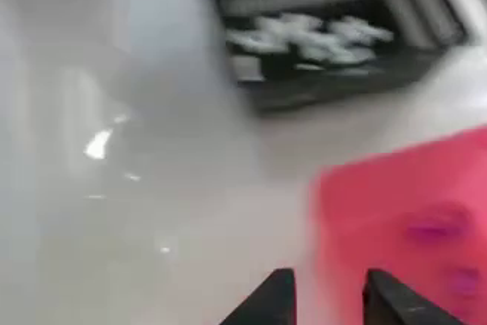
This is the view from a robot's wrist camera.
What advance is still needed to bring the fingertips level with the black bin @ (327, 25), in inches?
11.0 inches
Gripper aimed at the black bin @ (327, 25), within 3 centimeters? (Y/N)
N
